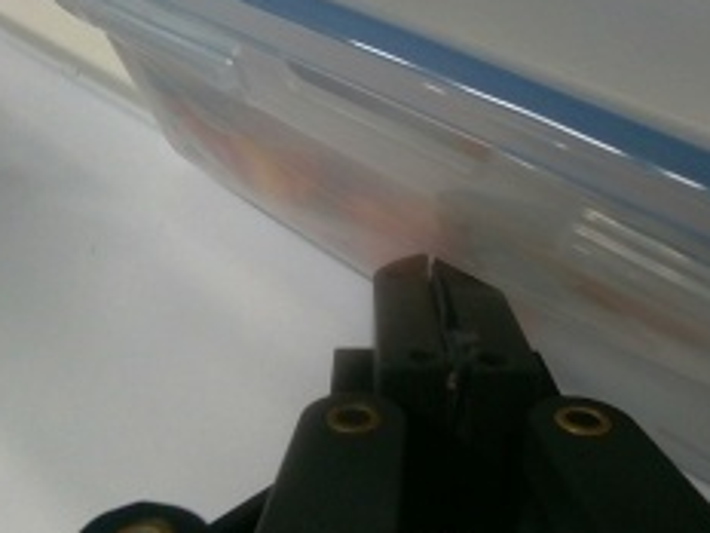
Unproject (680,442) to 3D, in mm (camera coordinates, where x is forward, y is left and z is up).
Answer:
(97, -49, -26)

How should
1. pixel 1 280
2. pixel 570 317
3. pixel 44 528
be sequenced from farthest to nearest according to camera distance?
1. pixel 1 280
2. pixel 44 528
3. pixel 570 317

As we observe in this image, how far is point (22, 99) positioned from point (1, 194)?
4.2cm

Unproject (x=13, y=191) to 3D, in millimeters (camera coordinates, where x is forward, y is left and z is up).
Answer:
(196, 100, 22)

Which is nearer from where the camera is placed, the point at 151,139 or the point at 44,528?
the point at 44,528

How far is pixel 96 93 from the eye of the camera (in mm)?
215

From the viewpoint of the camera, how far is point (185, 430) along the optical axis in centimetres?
14.3

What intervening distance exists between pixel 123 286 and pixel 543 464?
5.07 inches

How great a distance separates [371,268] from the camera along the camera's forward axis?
0.498 ft

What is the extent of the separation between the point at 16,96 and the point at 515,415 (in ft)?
0.685

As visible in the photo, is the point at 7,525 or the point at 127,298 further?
the point at 127,298

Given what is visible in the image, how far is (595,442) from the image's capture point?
6.8 cm

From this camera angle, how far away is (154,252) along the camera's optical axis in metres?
0.174

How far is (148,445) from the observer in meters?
0.142

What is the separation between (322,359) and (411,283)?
5.5cm

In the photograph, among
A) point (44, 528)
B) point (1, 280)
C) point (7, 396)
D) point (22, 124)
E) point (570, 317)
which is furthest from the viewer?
point (22, 124)

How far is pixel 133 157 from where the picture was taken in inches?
7.73

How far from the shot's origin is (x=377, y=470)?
64 mm

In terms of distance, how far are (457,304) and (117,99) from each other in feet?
0.523

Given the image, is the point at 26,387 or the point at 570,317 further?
the point at 26,387

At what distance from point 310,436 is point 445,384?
1.9cm

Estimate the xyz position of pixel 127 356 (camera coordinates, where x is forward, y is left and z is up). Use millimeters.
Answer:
(156, 53, -21)

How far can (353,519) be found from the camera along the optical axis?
0.058 m
